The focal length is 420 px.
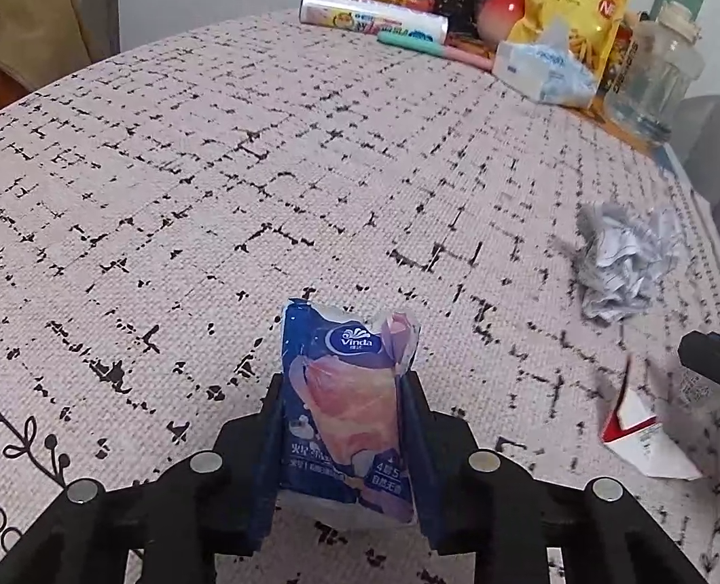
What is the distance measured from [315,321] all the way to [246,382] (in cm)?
4.3

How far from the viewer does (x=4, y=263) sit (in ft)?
0.51

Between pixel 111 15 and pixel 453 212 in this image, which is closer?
pixel 453 212

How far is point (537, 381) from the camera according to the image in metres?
0.18

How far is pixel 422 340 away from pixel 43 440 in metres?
0.16

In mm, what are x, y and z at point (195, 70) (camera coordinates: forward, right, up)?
(330, -153, 207)

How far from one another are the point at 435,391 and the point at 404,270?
6.7 cm

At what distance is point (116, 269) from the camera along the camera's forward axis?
6.73 inches

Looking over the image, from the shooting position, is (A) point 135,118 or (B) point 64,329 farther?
(A) point 135,118

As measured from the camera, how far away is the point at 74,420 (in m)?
0.12

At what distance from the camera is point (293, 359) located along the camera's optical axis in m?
0.12

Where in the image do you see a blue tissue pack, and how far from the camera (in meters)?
(346, 422), 0.110 meters

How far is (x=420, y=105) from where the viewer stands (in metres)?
0.35

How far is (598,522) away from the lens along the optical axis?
2.30 inches

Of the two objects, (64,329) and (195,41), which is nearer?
(64,329)

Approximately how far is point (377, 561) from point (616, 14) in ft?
2.53

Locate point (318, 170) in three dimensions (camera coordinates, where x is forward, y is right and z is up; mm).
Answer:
(251, -26, 75)

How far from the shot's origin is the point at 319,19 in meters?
0.48
